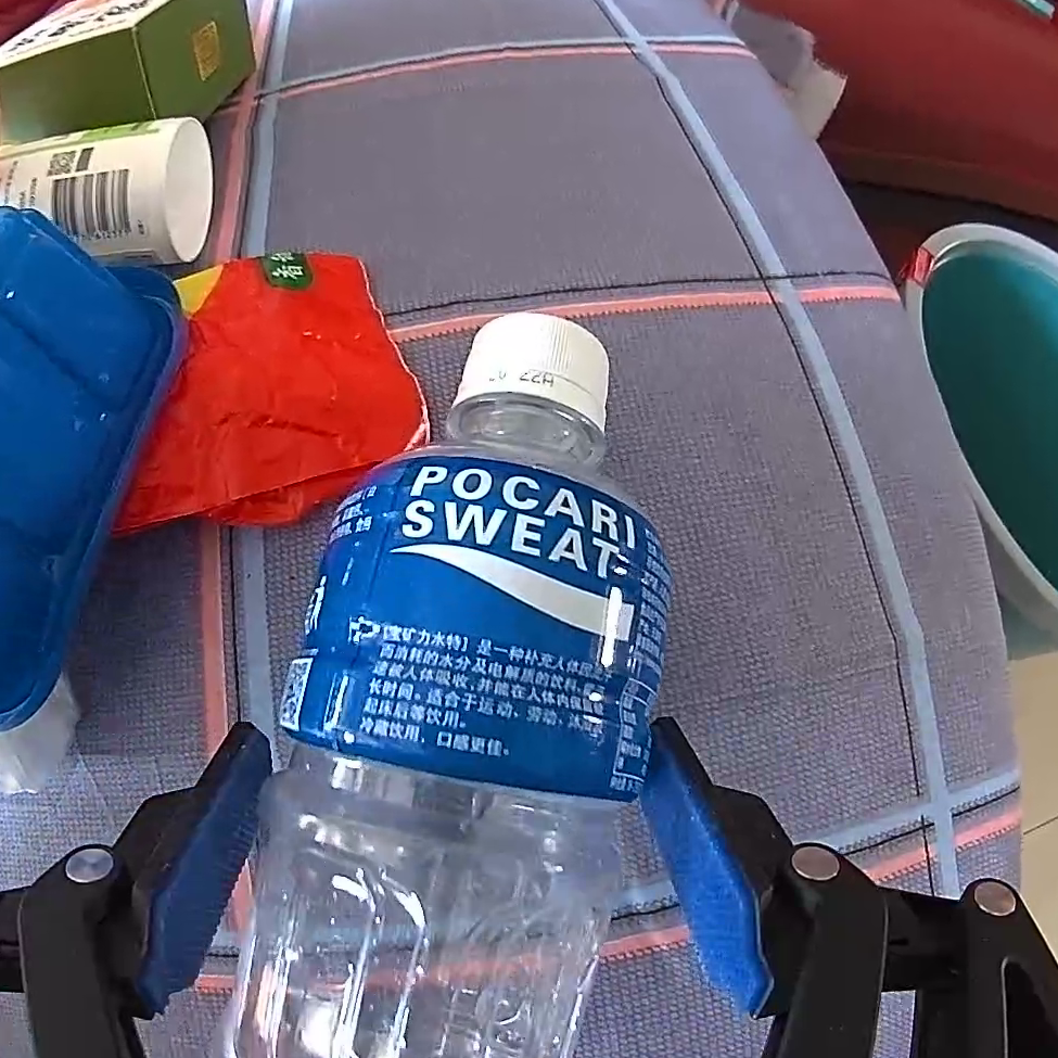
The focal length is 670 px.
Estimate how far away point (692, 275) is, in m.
0.176
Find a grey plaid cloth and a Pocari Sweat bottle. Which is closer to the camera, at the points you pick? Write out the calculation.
Grey plaid cloth: pixel (515, 112), depth ≈ 20.5 cm
Pocari Sweat bottle: pixel (473, 680), depth ≈ 9.4 cm
Compare the depths: 9.4 < 20.5
Answer: Pocari Sweat bottle
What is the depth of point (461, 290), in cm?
18.1
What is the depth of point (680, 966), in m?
0.125
